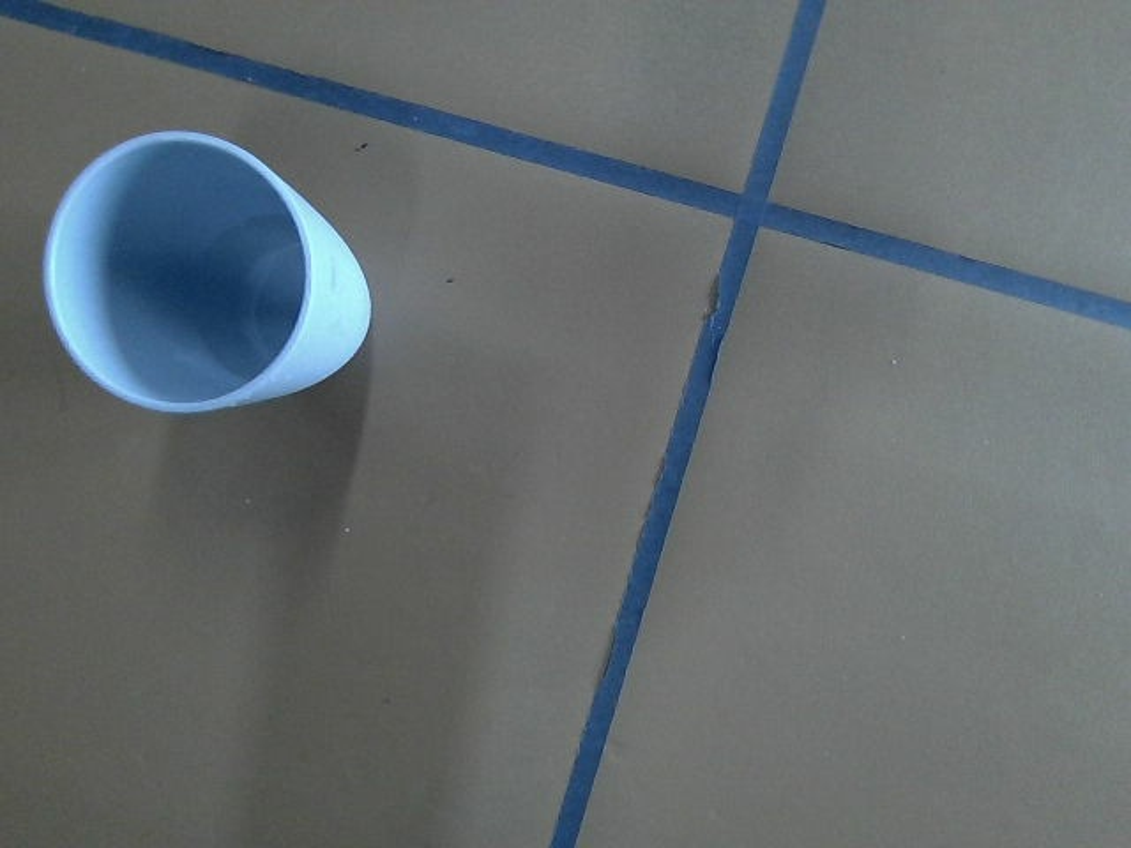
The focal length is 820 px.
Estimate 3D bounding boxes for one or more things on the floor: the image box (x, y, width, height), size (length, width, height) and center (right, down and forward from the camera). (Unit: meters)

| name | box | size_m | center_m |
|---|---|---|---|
| light blue cup | [44, 131, 327, 282] | [0.077, 0.077, 0.105] | [-0.108, -0.045, 0.283] |

